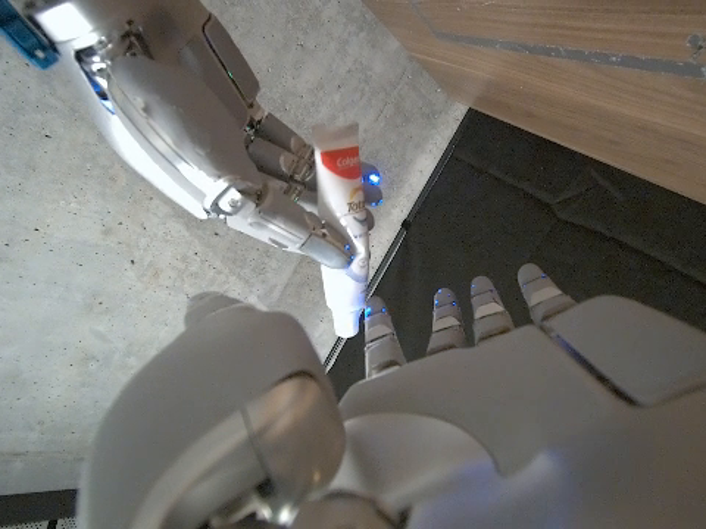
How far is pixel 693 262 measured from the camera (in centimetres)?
39.0

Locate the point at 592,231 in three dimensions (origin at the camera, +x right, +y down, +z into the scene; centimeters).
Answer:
(40.3, -5.1, 51.1)

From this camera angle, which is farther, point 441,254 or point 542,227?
point 441,254

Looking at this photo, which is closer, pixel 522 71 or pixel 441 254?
pixel 522 71

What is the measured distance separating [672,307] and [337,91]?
2.428ft

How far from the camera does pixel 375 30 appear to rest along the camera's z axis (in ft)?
2.445

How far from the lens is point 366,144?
866 millimetres

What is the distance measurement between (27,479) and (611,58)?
1.622m

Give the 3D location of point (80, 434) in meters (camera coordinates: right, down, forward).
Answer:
(-0.792, 0.460, 1.044)

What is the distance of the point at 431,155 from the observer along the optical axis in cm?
92.7

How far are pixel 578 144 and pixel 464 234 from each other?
284 millimetres

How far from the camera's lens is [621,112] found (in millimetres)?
355

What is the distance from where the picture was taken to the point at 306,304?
3.472 ft

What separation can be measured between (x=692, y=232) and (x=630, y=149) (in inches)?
5.29

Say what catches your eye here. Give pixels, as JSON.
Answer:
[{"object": "white toothpaste tube", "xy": [343, 191]}]

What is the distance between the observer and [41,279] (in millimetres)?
809

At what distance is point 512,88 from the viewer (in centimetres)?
52.8

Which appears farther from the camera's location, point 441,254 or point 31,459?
point 31,459
